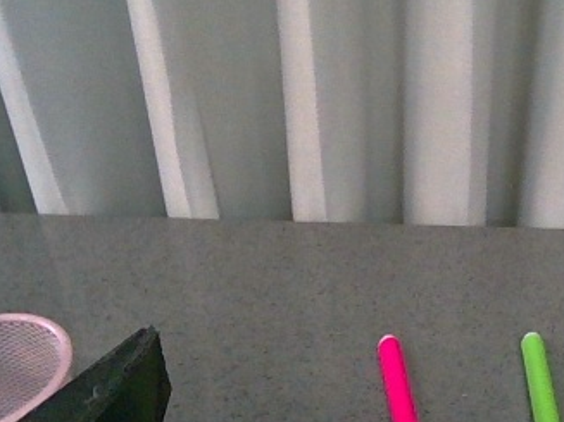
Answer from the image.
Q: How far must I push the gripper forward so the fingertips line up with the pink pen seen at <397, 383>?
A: Around 25.2 centimetres.
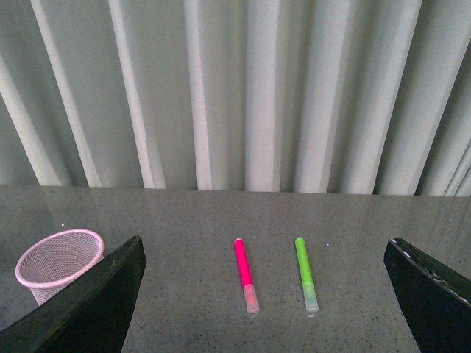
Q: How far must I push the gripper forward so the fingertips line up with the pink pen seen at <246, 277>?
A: Around 21.8 centimetres.
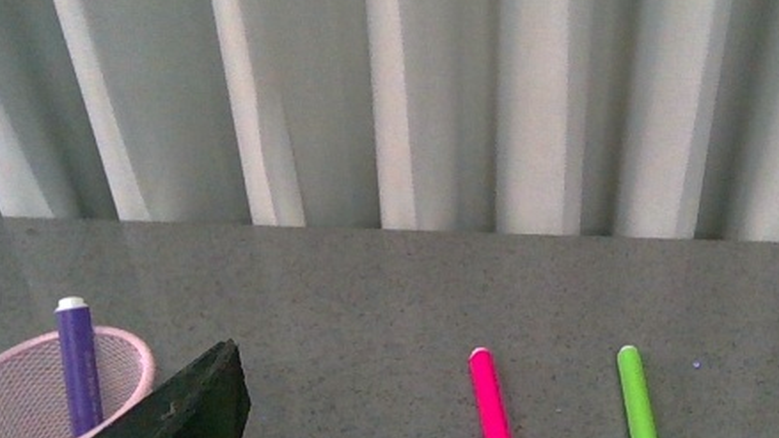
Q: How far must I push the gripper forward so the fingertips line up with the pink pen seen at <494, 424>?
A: Around 22.9 centimetres.
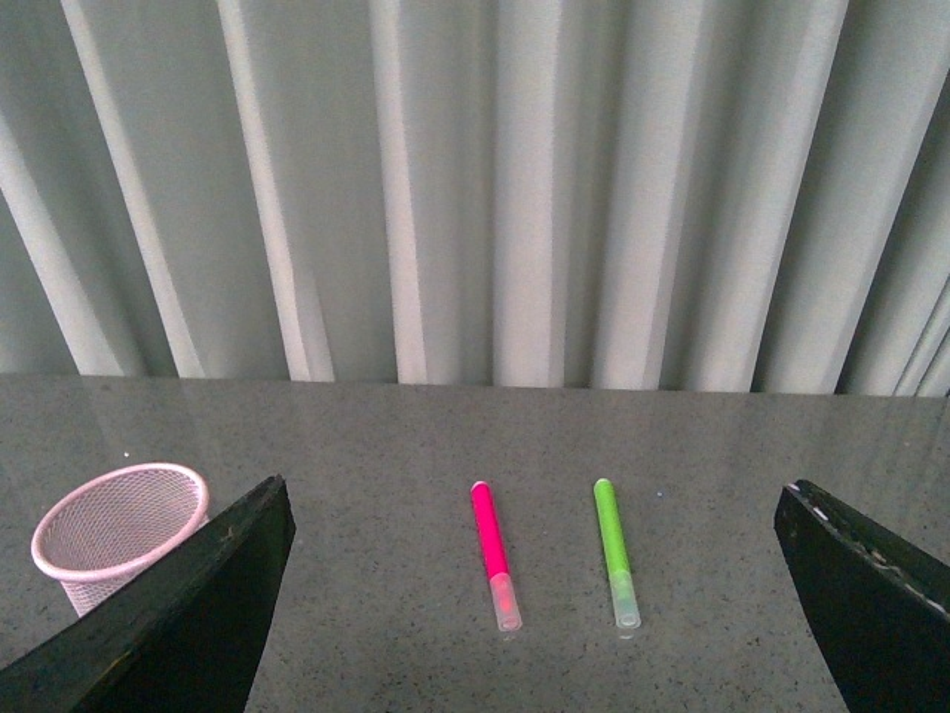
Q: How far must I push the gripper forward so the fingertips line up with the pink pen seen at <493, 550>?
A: Around 22.9 centimetres.
